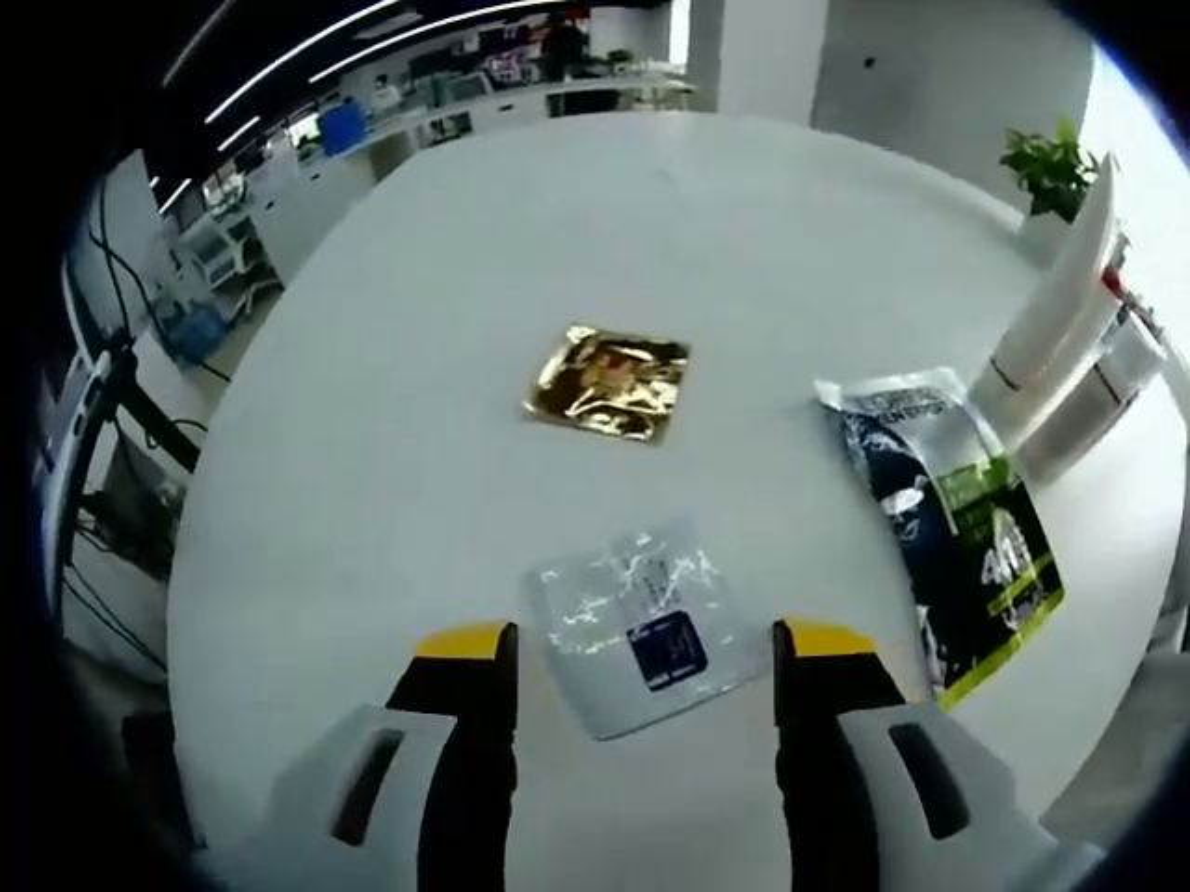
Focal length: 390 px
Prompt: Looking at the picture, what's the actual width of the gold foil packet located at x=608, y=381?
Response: ~6.3 cm

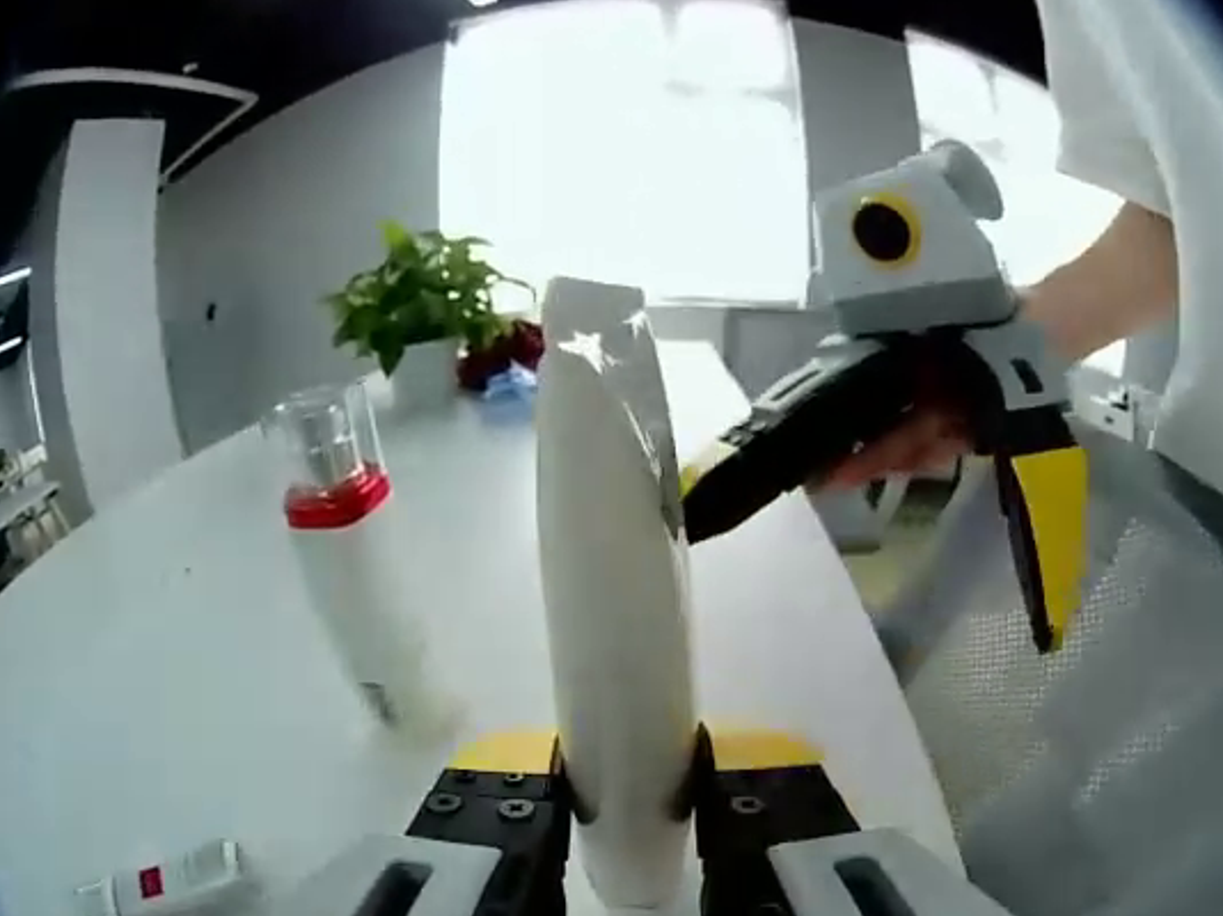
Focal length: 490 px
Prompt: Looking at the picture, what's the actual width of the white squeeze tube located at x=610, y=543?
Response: ~2.3 cm

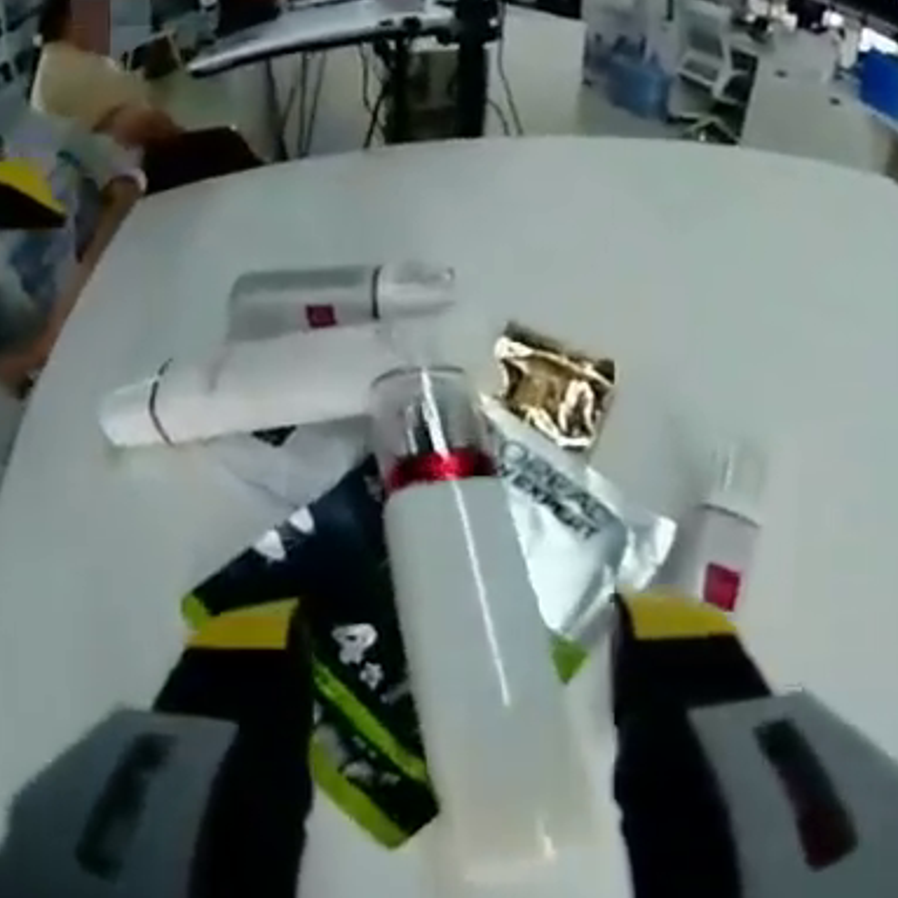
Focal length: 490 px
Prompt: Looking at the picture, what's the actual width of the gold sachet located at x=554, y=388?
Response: ~5.2 cm

